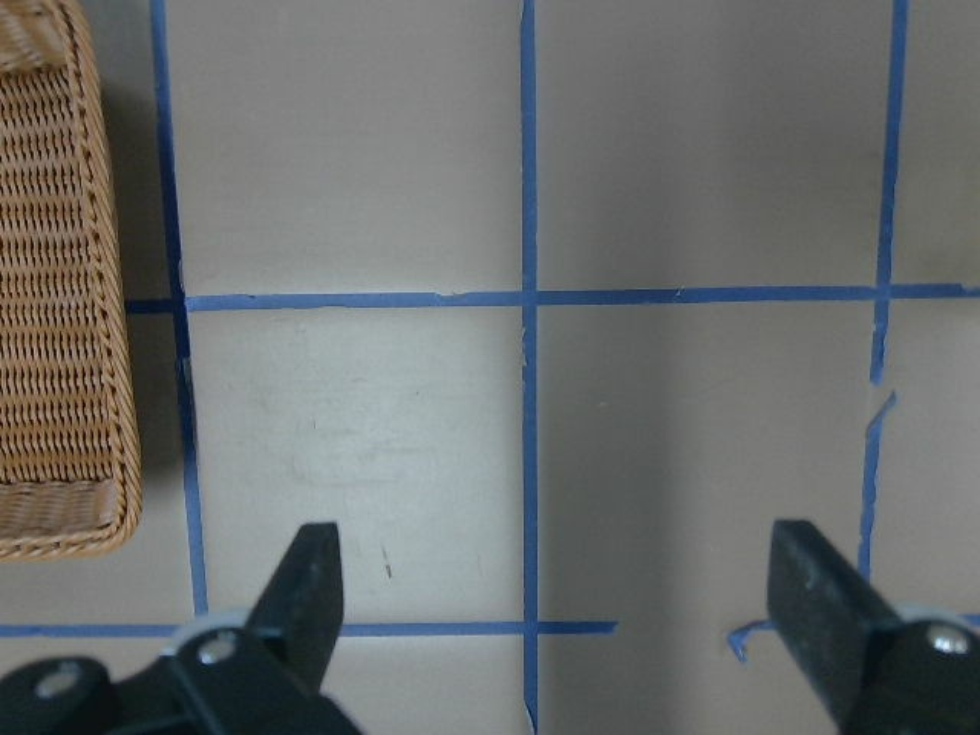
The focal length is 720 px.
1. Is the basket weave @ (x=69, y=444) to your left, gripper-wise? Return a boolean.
true
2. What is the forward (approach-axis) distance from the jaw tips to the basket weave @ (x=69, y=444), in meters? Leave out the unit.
0.301
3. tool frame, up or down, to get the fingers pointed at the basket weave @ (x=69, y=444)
down
